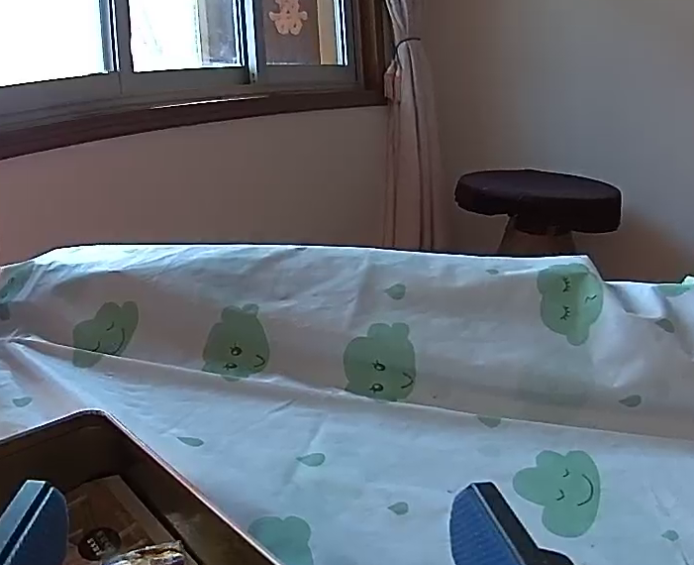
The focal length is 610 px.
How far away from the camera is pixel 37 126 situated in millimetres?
1152

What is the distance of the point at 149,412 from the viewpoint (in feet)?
1.054

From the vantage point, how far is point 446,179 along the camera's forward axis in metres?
2.608

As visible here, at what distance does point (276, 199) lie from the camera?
6.178 ft

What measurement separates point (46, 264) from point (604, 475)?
420 millimetres

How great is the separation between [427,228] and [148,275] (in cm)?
206.7

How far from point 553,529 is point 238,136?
160.2 centimetres

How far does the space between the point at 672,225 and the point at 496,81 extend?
918 mm

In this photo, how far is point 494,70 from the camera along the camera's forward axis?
2384 millimetres

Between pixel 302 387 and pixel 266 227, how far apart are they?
1538 millimetres

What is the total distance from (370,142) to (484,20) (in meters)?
0.749

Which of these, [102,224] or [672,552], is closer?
[672,552]

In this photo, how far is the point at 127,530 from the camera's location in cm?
23.0

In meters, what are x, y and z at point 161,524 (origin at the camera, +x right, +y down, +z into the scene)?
(-0.076, 0.102, 0.233)

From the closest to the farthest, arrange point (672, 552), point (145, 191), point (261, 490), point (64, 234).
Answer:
point (672, 552) < point (261, 490) < point (64, 234) < point (145, 191)

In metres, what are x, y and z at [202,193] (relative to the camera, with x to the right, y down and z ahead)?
(-0.389, -0.245, 1.614)

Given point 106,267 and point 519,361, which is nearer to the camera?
point 519,361

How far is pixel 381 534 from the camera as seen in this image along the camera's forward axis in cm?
23.9

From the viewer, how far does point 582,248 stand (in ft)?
7.829

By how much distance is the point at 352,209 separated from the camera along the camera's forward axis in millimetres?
2250

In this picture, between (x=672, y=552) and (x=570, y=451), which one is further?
(x=570, y=451)

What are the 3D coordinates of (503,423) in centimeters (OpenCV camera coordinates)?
(8.7, 7.6, 32.1)

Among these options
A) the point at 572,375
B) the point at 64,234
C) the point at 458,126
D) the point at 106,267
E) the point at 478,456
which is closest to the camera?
the point at 478,456
